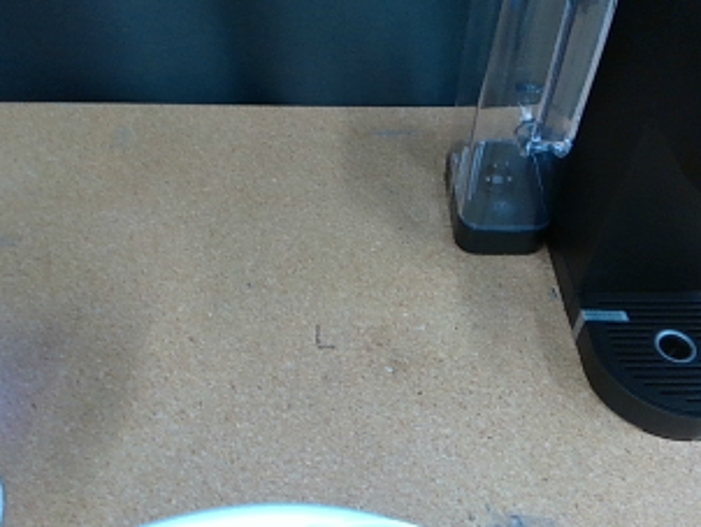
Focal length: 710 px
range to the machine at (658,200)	47.2 cm.
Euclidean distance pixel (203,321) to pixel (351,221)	16.0 cm.
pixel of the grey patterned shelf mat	Not in frame.
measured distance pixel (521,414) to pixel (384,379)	9.9 cm.
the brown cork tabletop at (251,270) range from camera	58.3 cm.
